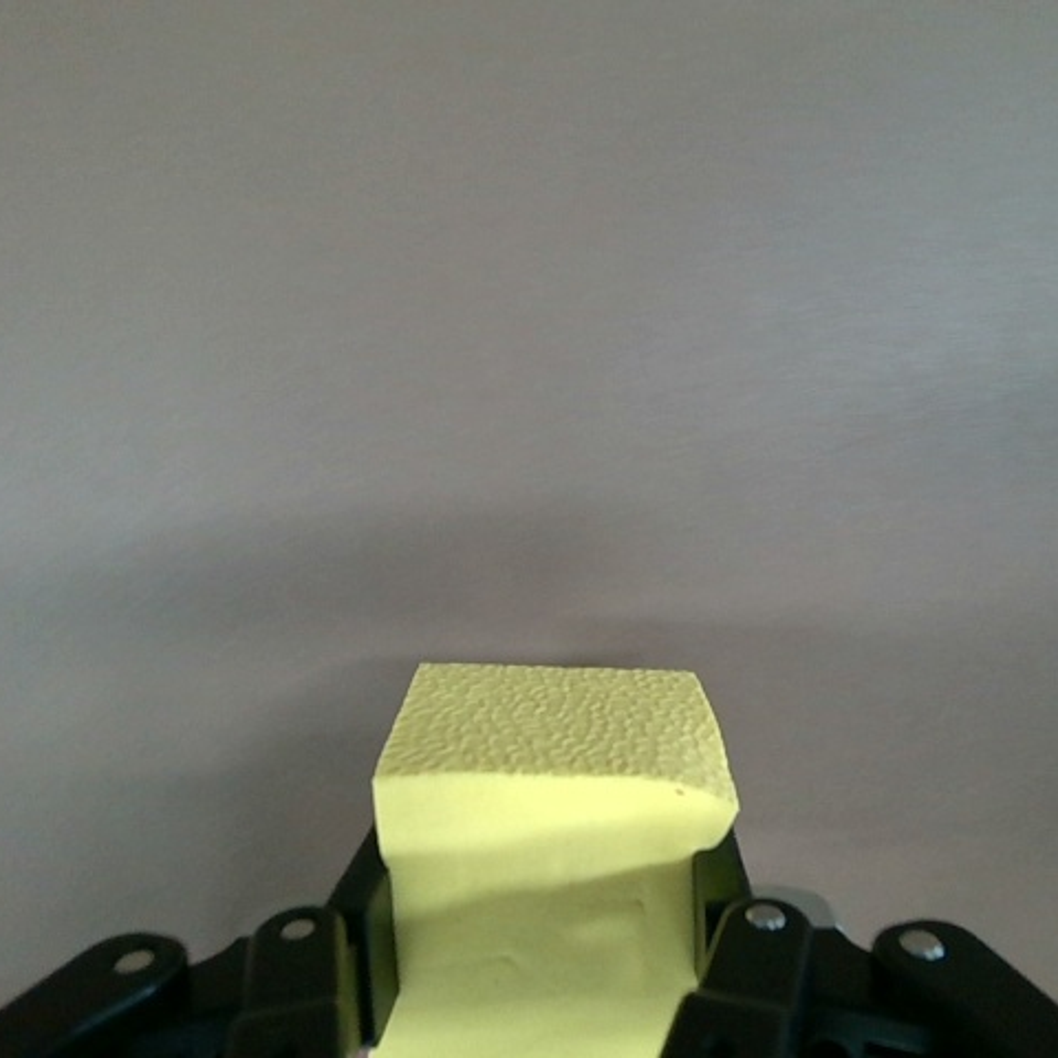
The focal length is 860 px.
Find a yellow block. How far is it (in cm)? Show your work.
Pixel: (547, 799)
Edges: (386, 861), (688, 861)
Span in pixels = 688 - 386 = 302 px
Actual span ~ 4.8 cm
Distance from the camera = focal length * actual span / span in pixels = 860 * 4.8 / 302 = 13.7 cm
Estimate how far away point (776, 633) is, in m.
0.239
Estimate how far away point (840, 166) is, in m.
0.228
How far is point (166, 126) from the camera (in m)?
0.226
